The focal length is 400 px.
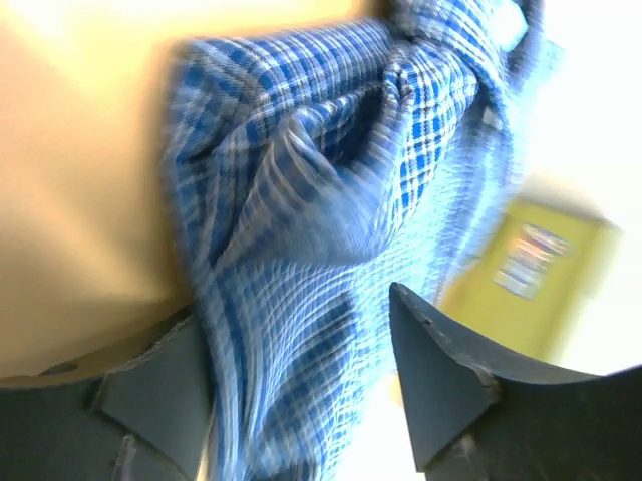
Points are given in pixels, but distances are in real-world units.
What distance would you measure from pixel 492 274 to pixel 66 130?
1.922 ft

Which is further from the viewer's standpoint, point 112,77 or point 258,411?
point 258,411

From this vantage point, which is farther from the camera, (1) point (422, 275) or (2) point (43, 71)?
(1) point (422, 275)

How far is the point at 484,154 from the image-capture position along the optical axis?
212 mm

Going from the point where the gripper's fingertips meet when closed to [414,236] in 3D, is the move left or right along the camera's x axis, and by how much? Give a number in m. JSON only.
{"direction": "right", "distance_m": 0.050}

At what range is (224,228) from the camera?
0.109 metres

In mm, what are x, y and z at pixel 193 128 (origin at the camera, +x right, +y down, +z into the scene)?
(-33, -29, 99)

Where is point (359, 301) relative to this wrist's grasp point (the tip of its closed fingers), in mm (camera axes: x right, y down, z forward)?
(20, 5, 15)

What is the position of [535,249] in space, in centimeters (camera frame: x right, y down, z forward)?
(31.5, 0.8, 58.4)

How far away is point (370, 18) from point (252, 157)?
0.243 feet

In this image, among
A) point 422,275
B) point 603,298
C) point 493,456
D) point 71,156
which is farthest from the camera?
point 603,298

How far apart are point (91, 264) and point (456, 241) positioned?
196 millimetres

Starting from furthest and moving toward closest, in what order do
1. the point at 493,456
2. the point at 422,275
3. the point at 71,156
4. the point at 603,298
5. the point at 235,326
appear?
the point at 603,298
the point at 422,275
the point at 235,326
the point at 71,156
the point at 493,456

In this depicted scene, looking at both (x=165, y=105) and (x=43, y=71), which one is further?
(x=165, y=105)

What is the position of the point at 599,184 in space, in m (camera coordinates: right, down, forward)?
(0.419, -0.089, 0.594)

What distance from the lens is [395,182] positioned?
4.81 inches

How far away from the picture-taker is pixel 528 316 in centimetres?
53.2

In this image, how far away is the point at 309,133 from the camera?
0.346 ft

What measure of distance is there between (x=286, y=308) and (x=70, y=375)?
67 mm

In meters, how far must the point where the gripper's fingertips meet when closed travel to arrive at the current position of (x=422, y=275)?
0.092

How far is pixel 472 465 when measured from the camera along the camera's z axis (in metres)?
0.071

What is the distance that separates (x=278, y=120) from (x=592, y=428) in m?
0.090

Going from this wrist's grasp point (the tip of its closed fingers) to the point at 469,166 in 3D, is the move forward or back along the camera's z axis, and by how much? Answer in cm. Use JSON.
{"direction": "forward", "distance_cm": 6.2}

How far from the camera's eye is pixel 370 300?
0.171 m

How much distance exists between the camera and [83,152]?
0.281 feet

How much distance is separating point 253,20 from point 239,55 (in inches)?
0.68

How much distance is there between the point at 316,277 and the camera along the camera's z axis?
0.135 metres
